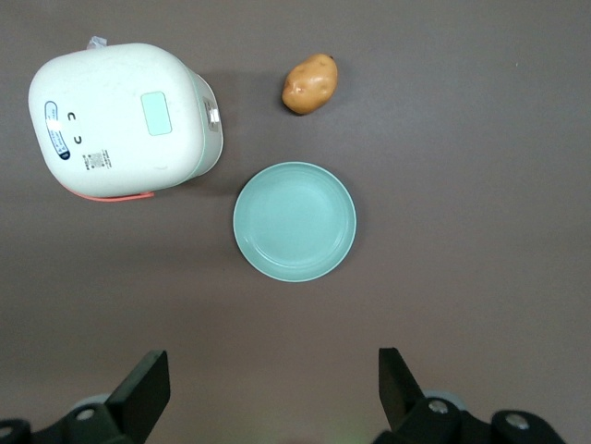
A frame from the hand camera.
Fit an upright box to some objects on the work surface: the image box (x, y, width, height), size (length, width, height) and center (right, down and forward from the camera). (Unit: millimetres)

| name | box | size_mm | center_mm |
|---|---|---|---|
| white rice cooker | [29, 43, 194, 159] | [184, 163, 189] | [-194, -125, 482] |
| turquoise plate | [234, 162, 122, 120] | [194, 193, 18] | [-1, 1, 591] |

